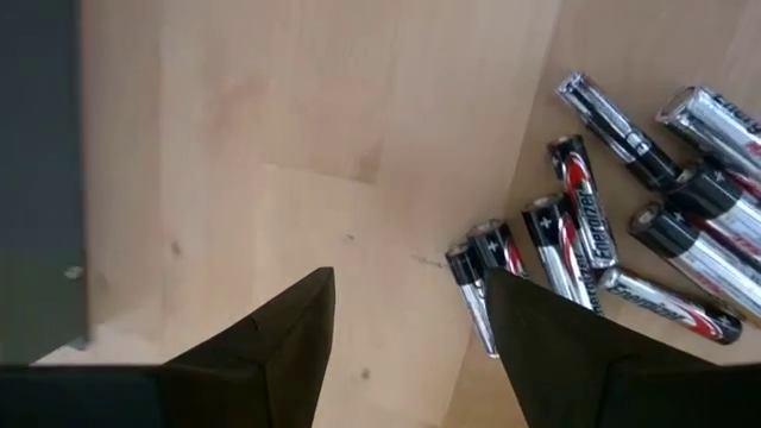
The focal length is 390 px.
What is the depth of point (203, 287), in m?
0.172
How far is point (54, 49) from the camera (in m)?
0.145
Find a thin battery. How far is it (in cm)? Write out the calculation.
Pixel: (651, 165)
Edge pixels: (565, 80), (671, 186)
Span in the image = sqrt((671 - 565)**2 + (186 - 80)**2) = 150 px
Real span ~ 4.4 cm
Distance from the camera = focal length * real span / span in the image = 390 * 4.4 / 150 = 11.4 cm
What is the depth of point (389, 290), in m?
0.150
